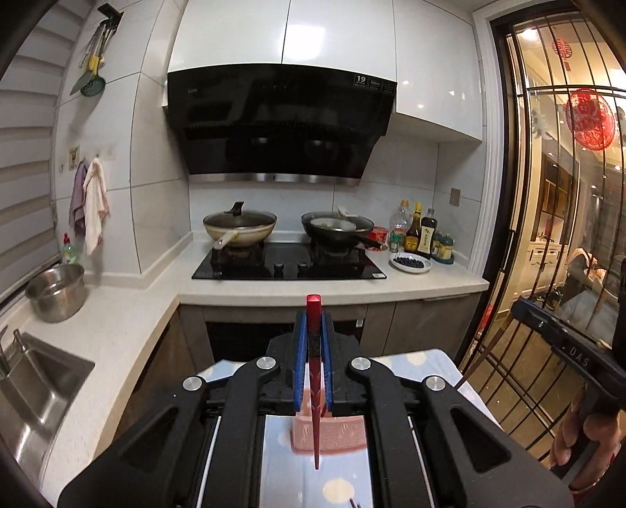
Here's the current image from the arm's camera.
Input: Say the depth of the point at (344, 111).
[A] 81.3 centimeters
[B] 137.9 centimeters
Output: A
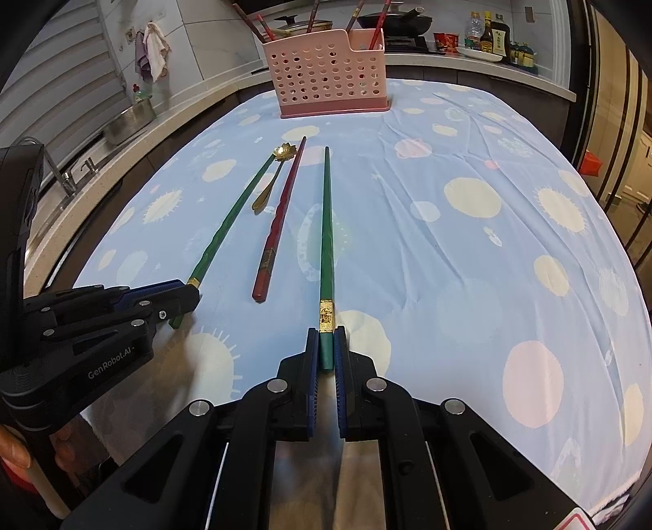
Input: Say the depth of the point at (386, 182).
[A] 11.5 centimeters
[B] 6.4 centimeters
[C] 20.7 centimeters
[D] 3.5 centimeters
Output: C
